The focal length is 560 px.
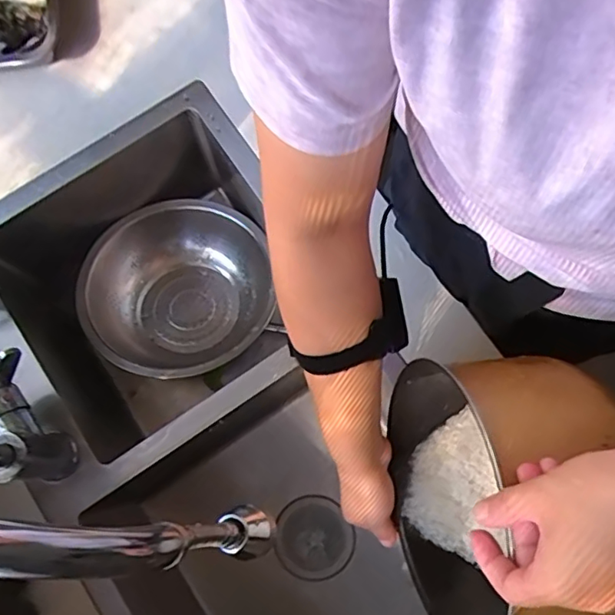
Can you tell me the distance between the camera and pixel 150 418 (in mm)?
806

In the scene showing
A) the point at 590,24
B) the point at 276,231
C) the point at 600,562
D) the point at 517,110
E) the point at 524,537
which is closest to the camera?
the point at 590,24

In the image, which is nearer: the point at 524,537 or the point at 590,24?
the point at 590,24

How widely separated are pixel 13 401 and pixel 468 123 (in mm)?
488

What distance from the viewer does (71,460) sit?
1.949ft

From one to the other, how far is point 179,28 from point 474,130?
567mm

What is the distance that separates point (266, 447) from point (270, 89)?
0.559 metres

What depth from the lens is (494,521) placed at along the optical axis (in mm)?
331

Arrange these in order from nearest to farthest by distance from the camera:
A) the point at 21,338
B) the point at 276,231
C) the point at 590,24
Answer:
the point at 590,24 < the point at 276,231 < the point at 21,338

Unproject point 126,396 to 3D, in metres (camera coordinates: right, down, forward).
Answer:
(-0.258, 0.132, 0.793)

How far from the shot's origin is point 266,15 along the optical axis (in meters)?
0.274

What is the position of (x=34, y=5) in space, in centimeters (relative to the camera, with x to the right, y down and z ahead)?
(-32.2, -35.1, 69.7)

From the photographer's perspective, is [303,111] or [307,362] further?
[307,362]

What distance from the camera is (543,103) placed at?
0.811ft

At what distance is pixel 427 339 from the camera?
0.617 meters

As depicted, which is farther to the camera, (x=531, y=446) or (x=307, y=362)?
(x=307, y=362)

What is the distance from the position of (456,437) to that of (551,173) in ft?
1.145

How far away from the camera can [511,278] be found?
465 millimetres

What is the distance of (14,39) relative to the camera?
0.687m

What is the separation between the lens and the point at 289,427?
0.783 metres

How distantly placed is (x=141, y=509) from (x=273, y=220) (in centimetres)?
51.9

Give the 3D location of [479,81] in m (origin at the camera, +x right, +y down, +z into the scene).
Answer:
(0.076, -0.098, 0.256)

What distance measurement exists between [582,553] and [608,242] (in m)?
0.160
